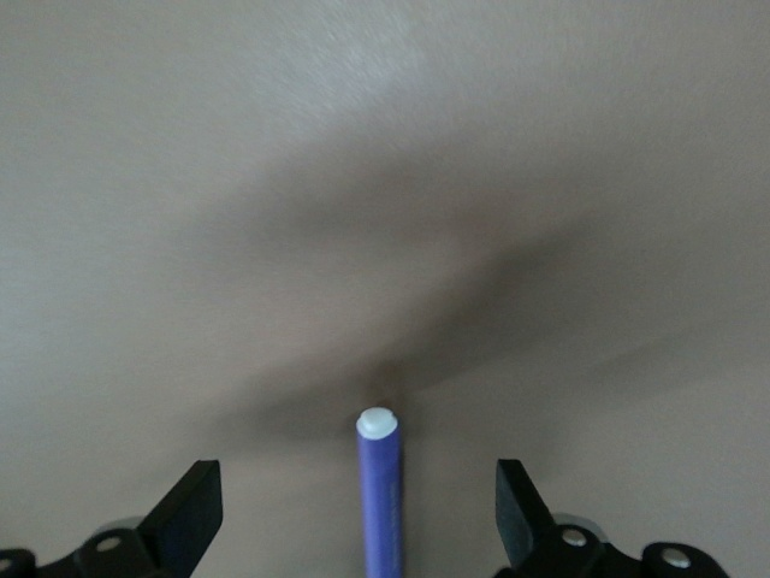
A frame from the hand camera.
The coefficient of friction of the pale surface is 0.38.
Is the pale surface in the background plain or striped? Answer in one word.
Plain

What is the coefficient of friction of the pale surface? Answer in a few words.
It is 0.38.

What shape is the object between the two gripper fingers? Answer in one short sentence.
It is a long, thin cylinder with a rounded end.

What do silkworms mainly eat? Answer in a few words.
Mulberry leaves

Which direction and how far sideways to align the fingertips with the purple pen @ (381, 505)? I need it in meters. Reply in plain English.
It comes to 0.008 metres right.

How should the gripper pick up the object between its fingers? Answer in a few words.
Close gently on its sides.

